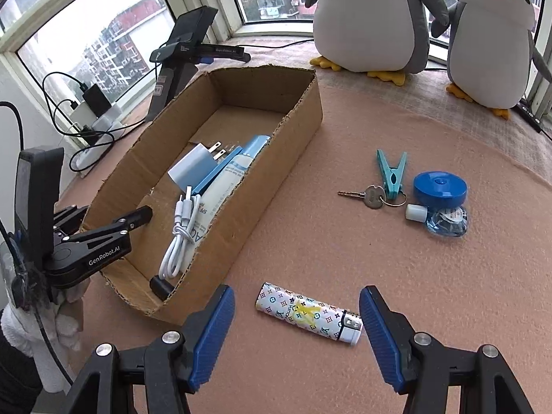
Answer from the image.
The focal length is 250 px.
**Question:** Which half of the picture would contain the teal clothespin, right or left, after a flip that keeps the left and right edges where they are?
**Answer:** right

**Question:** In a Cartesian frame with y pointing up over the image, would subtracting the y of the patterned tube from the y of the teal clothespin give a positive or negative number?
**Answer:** positive

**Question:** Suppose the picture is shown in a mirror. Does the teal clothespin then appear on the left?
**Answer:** yes

